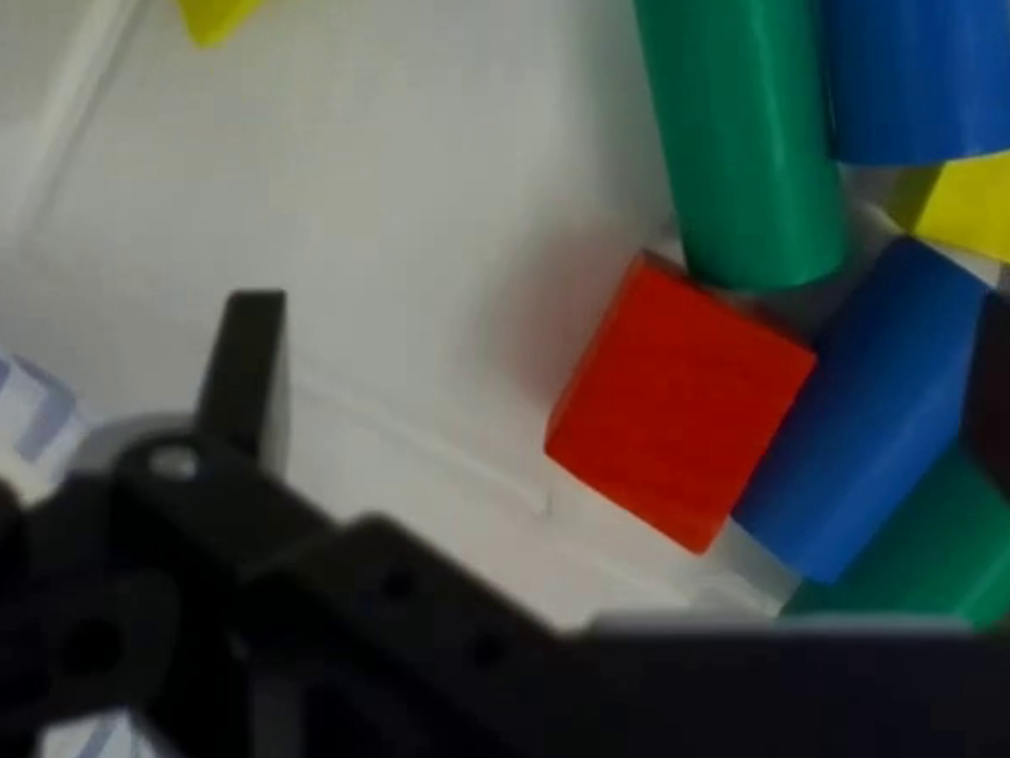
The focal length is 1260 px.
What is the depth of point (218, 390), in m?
0.13
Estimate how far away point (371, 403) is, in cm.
25.3
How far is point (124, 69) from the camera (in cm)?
23.6
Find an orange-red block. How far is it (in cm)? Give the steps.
Position in the image: (690, 376)
Edge pixels: (616, 502), (727, 305)
Size in pixels = sqrt((727 - 616)^2 + (502 - 305)^2) = 226 px
Actual size ≈ 4.2 cm
Distance = focal length * actual size / size in pixels = 1260 * 4.2 / 226 = 23.4 cm
